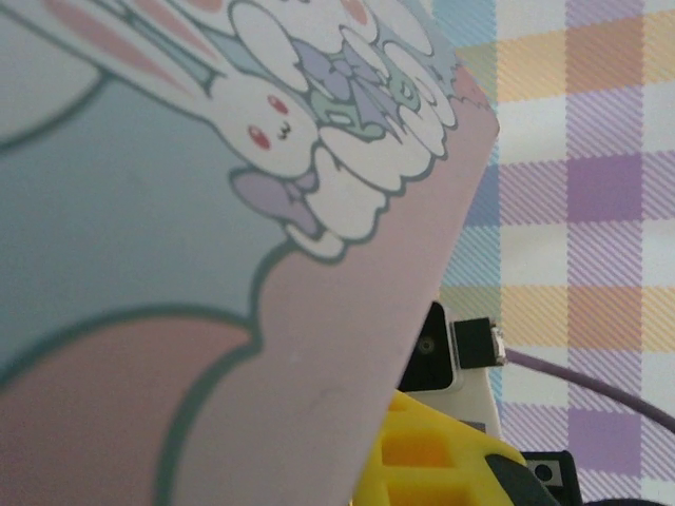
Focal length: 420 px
**What's the depth of the point at (440, 196) in this frame? Use a full sentence.**
From where the picture was taken, the point at (440, 196) is about 8.0 cm away.

**Depth to the point at (632, 363), please. Tell me briefly.**
The scene depth at the point at (632, 363) is 55.8 cm.

**Estimate, in the real 3D scene, the distance from the point at (632, 363) to the point at (635, 84). Use a full sentence.**
The estimated distance from the point at (635, 84) to the point at (632, 363) is 37.3 cm.

**Which is at a greater distance from the camera, the point at (611, 487) or the point at (367, 194)? Use a full sentence.**
Measured from the camera, the farther of the point at (611, 487) and the point at (367, 194) is the point at (611, 487).

**How much distance separates the camera from the point at (552, 17)? Use a full sentence.**
In this image, the depth of the point at (552, 17) is roughly 56.8 cm.

